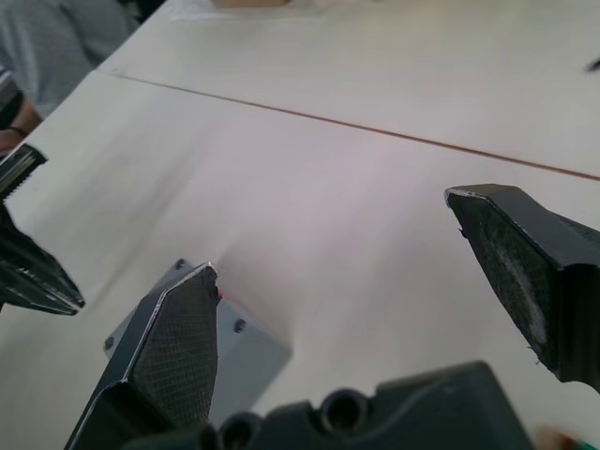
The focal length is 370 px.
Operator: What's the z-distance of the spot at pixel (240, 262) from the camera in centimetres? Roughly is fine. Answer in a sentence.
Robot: The z-distance from the camera to the spot at pixel (240, 262) is 23 centimetres.
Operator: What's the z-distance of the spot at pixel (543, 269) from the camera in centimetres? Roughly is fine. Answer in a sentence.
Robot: The z-distance from the camera to the spot at pixel (543, 269) is 6 centimetres.
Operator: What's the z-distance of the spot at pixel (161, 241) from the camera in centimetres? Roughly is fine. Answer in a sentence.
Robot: The z-distance from the camera to the spot at pixel (161, 241) is 27 centimetres.
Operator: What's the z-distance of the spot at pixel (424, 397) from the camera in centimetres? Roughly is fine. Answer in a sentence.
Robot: The z-distance from the camera to the spot at pixel (424, 397) is 5 centimetres.
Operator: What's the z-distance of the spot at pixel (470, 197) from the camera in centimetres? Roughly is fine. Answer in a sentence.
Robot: The z-distance from the camera to the spot at pixel (470, 197) is 9 centimetres.
